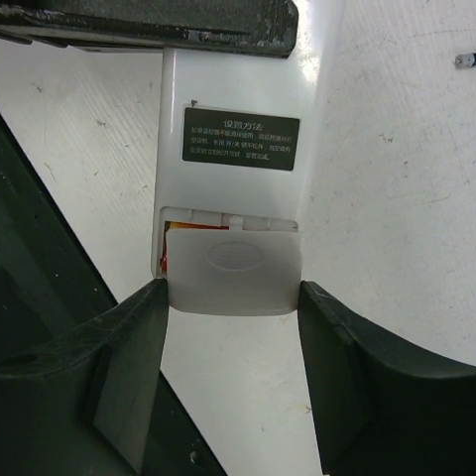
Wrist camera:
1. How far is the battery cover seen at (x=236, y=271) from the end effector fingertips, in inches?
0.5 inches
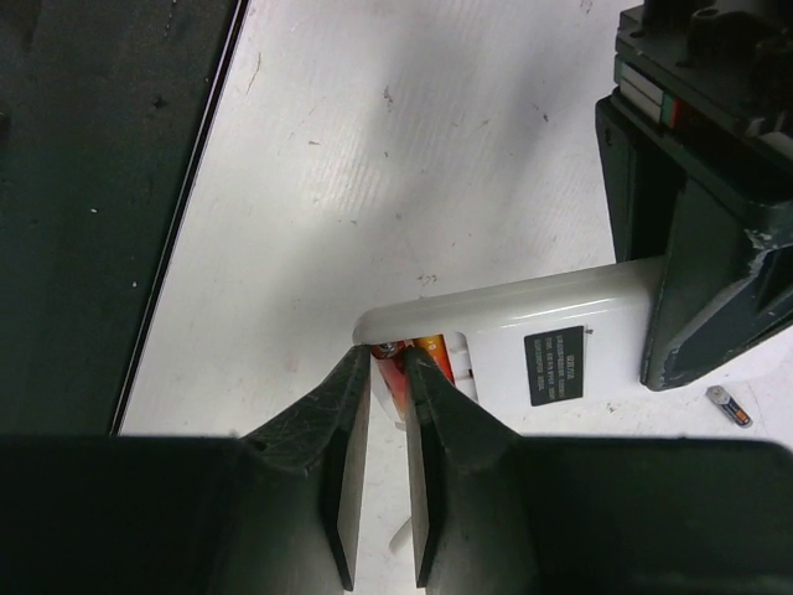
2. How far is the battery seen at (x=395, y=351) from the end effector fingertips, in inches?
0.3 inches
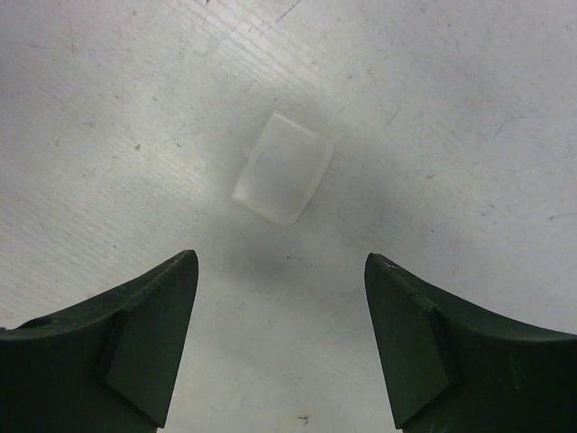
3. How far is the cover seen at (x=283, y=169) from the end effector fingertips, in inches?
2.0 inches
